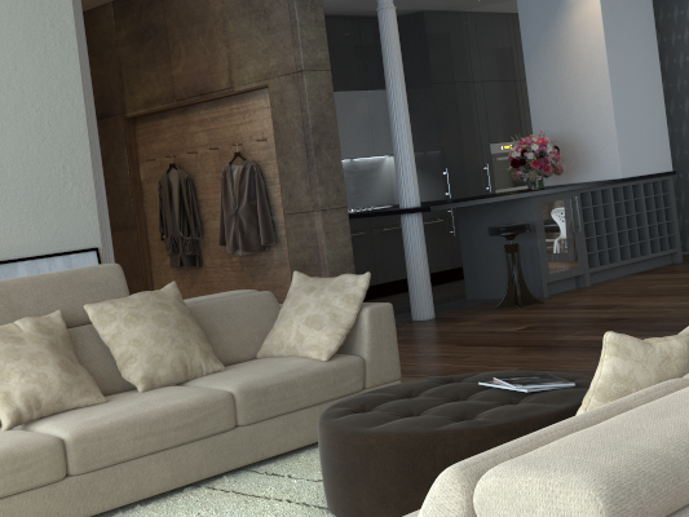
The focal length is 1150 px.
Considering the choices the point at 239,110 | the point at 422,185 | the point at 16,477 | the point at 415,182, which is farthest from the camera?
the point at 422,185

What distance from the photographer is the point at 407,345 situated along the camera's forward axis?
26.8ft

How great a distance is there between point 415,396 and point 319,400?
0.89 metres

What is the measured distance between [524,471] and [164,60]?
800cm

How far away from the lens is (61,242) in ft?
22.4

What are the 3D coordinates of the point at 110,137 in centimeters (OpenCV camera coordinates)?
(-205, -106, 1008)

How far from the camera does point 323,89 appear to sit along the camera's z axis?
8.26 m

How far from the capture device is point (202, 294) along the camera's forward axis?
9.55 metres

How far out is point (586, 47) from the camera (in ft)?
35.8

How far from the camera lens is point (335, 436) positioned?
3942 millimetres

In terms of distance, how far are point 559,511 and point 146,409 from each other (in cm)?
315

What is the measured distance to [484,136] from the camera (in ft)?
42.5

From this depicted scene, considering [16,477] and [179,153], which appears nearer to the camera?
[16,477]

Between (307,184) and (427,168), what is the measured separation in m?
4.54

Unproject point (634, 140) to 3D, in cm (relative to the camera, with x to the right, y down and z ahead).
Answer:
(282, -115, 1100)

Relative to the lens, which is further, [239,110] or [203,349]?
[239,110]

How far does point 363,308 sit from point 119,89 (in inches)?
203

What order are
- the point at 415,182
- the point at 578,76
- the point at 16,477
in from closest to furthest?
the point at 16,477 → the point at 415,182 → the point at 578,76

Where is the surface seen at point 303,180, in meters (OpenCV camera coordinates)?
(-0.30, -0.57, 8.29)

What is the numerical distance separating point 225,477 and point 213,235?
4642 mm

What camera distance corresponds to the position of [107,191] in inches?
402

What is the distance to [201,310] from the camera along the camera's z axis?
557cm

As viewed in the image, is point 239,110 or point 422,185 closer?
point 239,110
